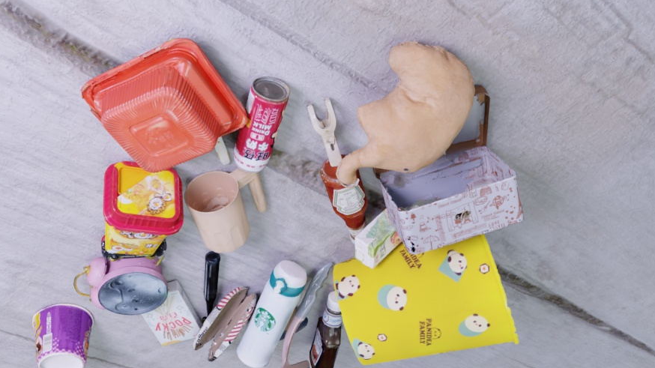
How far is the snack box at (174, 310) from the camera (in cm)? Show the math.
Endpoints: (167, 282), (196, 334)
Physical size ≈ 11.0 cm
Size in pixels = √((196 − 167)² + (334 − 282)²) = 60 px
Focal length ≈ 690 px
Depth = focal length × physical size / size in pixels = 690 × 11.0 / 60 = 126.5 cm
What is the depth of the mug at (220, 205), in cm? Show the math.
Endpoints: (225, 171), (225, 253)
Physical size ≈ 12.6 cm
Size in pixels = 253 − 171 = 82 px
Depth = focal length × physical size / size in pixels = 690 × 12.6 / 82 = 106.0 cm
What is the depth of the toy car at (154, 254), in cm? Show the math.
Endpoints: (101, 247), (165, 251)
Physical size ≈ 10.5 cm
Size in pixels = √((165 − 101)² + (251 − 247)²) = 64 px
Depth = focal length × physical size / size in pixels = 690 × 10.5 / 64 = 113.2 cm
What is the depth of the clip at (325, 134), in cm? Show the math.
Endpoints: (311, 104), (332, 167)
Physical size ≈ 9.5 cm
Size in pixels = √((332 − 311)² + (167 − 104)²) = 66 px
Depth = focal length × physical size / size in pixels = 690 × 9.5 / 66 = 99.3 cm
